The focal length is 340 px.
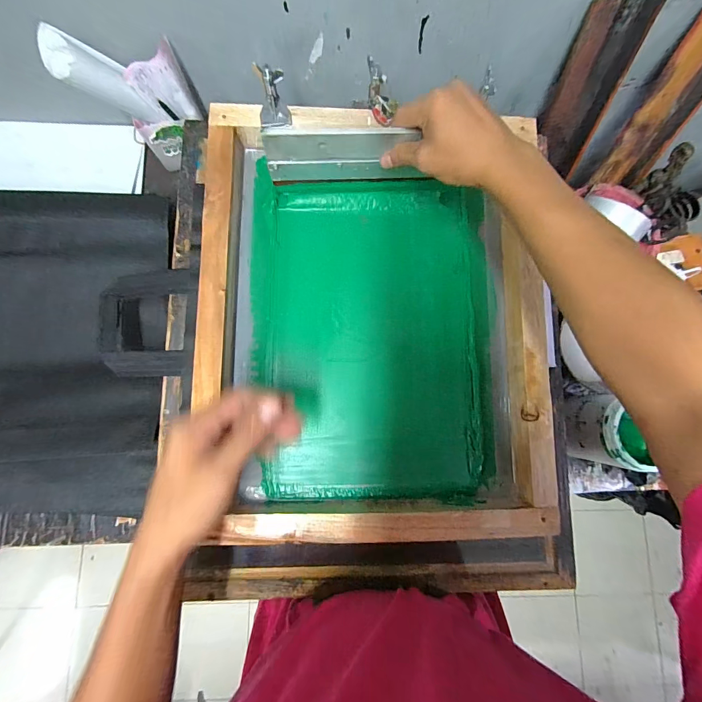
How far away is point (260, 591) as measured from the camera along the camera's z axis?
0.391 meters

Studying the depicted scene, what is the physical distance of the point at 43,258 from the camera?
46.9 centimetres

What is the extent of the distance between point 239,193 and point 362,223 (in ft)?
0.539

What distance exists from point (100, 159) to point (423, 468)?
727 millimetres

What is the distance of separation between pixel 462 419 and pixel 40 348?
59.0 cm

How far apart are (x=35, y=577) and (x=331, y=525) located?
61.65 inches

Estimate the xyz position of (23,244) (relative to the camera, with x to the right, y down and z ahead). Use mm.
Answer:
(-452, -147, 466)

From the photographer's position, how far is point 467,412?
0.427m

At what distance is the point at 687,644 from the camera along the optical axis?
18.7cm

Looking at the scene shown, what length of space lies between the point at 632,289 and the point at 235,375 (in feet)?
1.284

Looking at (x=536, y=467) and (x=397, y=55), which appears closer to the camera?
(x=536, y=467)

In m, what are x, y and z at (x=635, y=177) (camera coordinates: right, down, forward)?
(0.486, -0.296, 0.579)

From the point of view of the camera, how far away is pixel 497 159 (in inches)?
11.39

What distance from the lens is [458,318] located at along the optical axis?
0.444m

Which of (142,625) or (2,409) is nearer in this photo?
(142,625)

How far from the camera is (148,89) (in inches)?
18.53

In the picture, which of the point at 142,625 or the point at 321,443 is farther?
the point at 321,443

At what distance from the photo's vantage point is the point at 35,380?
47.3 cm

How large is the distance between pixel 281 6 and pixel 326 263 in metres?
0.322

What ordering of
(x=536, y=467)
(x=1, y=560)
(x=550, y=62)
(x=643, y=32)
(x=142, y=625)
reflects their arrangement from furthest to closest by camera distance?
(x=1, y=560) > (x=550, y=62) > (x=643, y=32) > (x=536, y=467) > (x=142, y=625)

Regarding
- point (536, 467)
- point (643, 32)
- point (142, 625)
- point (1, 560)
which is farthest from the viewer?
point (1, 560)

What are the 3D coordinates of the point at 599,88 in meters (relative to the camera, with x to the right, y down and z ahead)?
(0.347, -0.367, 0.473)

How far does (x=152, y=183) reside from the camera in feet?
2.038
